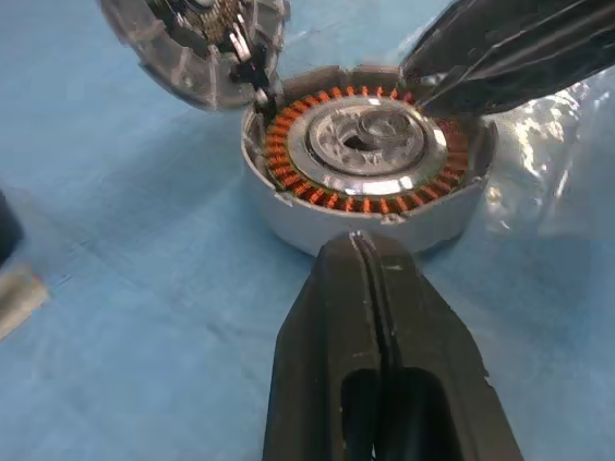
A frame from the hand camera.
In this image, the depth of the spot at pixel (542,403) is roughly 13 cm.
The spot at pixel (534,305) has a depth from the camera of 15 cm.
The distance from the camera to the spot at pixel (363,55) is 26 cm.
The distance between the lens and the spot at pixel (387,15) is 29 cm.
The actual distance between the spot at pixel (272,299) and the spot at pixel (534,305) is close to 9 cm.
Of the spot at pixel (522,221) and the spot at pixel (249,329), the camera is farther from the spot at pixel (522,221).
